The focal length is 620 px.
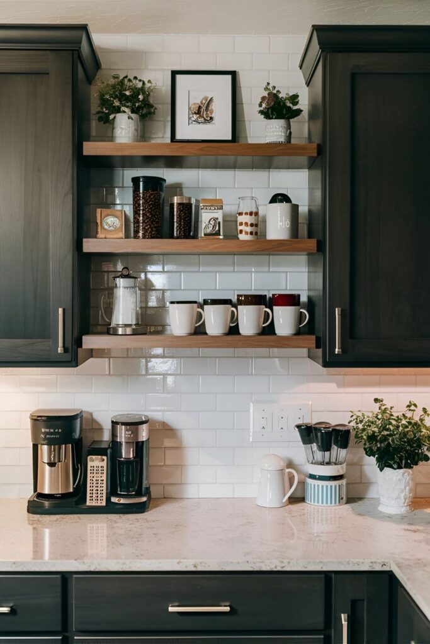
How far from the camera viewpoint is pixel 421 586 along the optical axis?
5.16ft

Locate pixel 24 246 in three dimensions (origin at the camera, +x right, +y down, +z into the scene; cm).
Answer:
(-62, -25, 202)

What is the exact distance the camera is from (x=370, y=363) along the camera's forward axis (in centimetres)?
202

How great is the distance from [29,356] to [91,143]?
0.74 m

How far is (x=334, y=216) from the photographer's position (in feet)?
6.59

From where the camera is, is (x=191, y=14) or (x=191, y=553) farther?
(x=191, y=14)

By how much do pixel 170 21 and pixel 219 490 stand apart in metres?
1.74

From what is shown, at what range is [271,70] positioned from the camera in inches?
92.4

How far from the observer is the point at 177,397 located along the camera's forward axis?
2.36m

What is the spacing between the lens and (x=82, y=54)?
81.3 inches

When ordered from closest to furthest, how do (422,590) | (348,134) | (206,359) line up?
(422,590) < (348,134) < (206,359)

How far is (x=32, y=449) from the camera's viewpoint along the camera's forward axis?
7.36 feet

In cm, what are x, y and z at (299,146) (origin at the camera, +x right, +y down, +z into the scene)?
(28, -59, 207)

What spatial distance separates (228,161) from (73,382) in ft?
3.31

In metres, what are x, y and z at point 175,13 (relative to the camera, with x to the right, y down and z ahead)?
(-0.14, -1.08, 2.16)

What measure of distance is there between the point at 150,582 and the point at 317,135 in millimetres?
1522

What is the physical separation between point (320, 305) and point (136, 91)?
3.30 ft

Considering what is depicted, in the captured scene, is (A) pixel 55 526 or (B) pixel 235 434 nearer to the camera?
(A) pixel 55 526

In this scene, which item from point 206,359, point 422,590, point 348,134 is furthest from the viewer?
point 206,359

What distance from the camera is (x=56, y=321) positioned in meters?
2.01

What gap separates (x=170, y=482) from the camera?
235 cm

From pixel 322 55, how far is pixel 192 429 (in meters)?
1.40
